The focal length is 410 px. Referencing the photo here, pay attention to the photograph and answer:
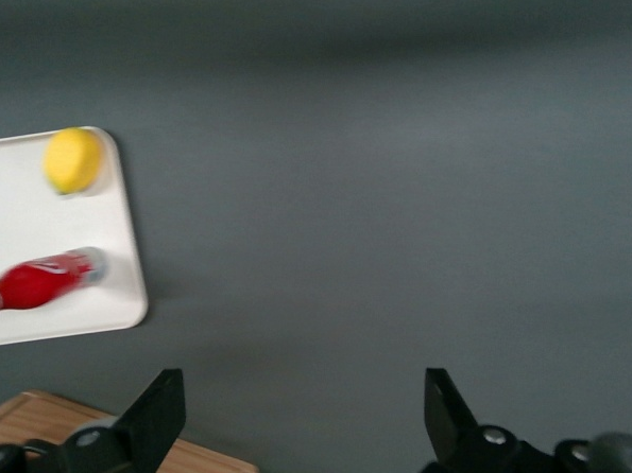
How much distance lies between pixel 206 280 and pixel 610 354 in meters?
0.552

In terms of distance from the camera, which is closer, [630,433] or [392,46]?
[392,46]

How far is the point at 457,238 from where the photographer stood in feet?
1.731

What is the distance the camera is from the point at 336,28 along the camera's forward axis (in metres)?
0.503

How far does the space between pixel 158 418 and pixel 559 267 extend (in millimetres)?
547

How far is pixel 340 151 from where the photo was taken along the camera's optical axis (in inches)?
20.47

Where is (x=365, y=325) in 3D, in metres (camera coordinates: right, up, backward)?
(0.067, -0.118, -0.544)

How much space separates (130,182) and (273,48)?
0.824ft

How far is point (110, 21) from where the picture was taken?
50.9 centimetres

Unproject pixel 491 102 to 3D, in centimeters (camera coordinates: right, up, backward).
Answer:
(22.1, 16.9, -50.8)

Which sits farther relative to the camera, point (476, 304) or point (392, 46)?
point (476, 304)

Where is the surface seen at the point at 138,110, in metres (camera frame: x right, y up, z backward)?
(-0.225, 0.160, -0.522)

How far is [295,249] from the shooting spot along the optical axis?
535 mm

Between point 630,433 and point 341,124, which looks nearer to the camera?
point 341,124

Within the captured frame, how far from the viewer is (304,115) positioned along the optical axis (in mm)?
517

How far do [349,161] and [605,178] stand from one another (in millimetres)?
331

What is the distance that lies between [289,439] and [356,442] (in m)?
0.093

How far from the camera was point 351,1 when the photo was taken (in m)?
0.499

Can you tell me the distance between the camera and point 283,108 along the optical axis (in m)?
0.517

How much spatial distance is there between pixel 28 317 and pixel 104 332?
0.104m

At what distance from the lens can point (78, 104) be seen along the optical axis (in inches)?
20.55
